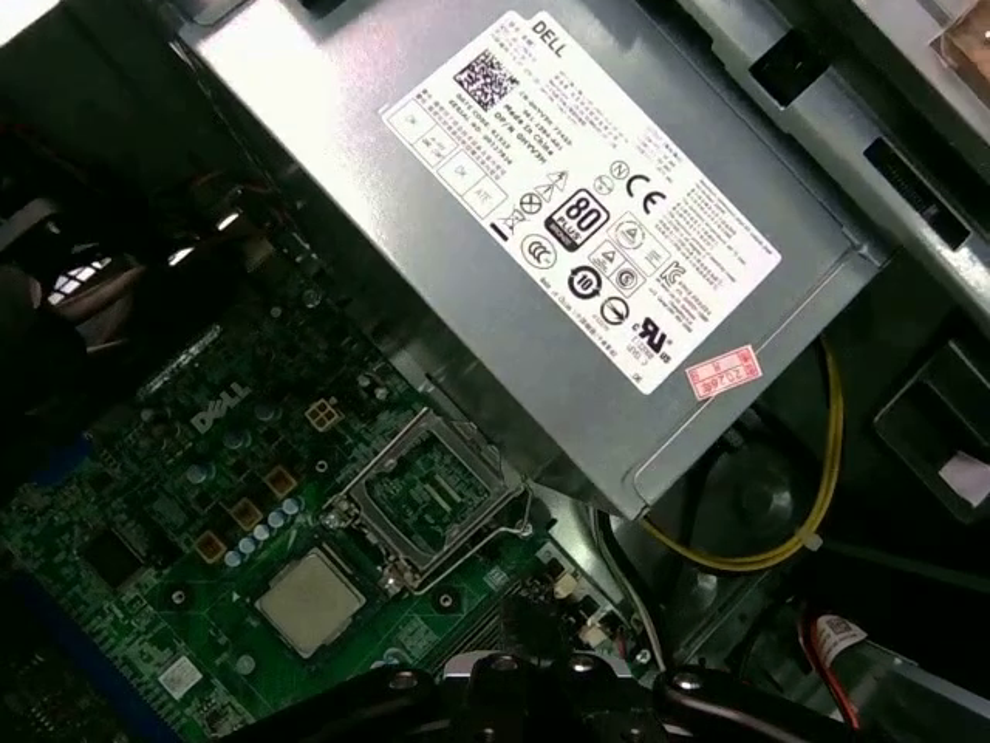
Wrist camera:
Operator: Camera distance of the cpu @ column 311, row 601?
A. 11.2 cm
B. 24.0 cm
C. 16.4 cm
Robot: B
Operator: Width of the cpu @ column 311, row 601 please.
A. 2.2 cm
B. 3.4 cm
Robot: B
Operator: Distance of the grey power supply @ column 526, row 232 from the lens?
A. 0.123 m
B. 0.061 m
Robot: A
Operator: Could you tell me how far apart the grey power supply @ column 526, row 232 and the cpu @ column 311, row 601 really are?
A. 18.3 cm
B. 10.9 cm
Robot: A
